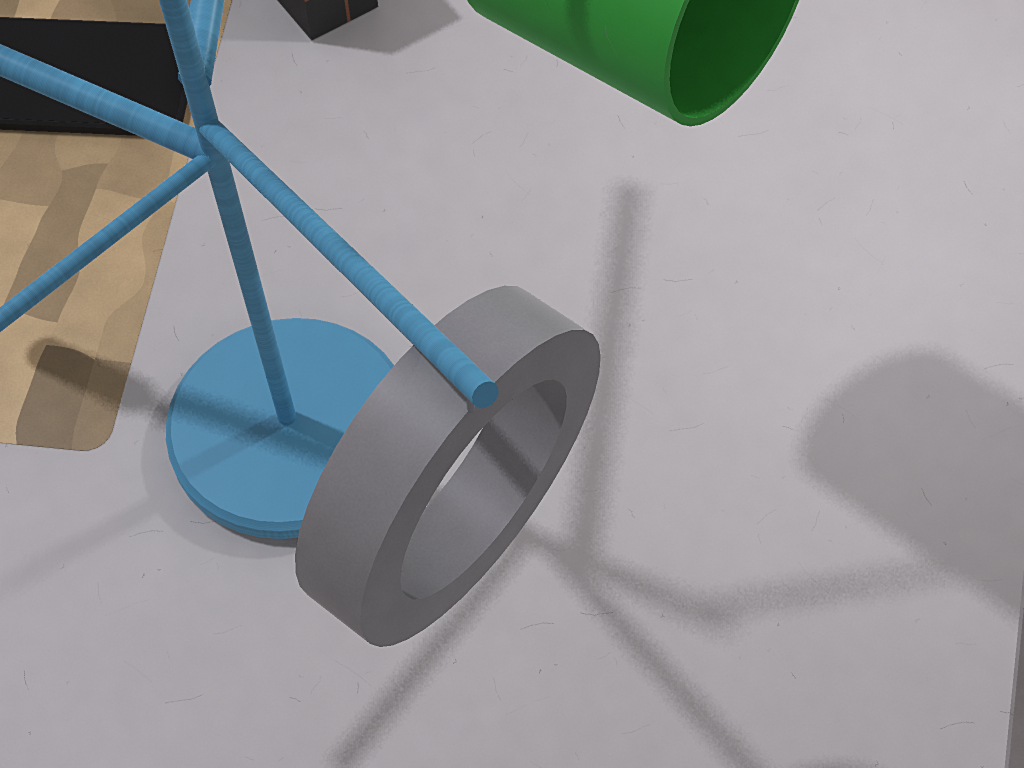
1. What's the camera's distance to point column 173, row 408? Give it in m. Tell me briefly.
That's 0.710 m.
2. What's the camera's distance to point column 6, row 132? Give it in m. Tell me briefly.
That's 0.811 m.
3. What's the camera's distance to point column 429, row 610? Give it in m. Tell me briefly.
That's 0.469 m.
